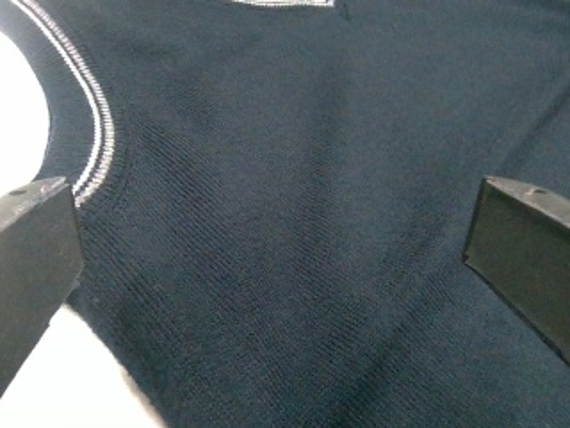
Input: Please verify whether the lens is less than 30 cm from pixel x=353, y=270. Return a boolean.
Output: True
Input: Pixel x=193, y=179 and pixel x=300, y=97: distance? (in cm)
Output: 8.2 cm.
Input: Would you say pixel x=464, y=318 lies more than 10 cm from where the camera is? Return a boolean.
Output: True
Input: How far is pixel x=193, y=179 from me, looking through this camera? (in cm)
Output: 15.3 cm.
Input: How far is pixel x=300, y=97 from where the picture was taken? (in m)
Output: 0.204 m.
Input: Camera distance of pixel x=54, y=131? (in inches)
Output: 6.1 in.
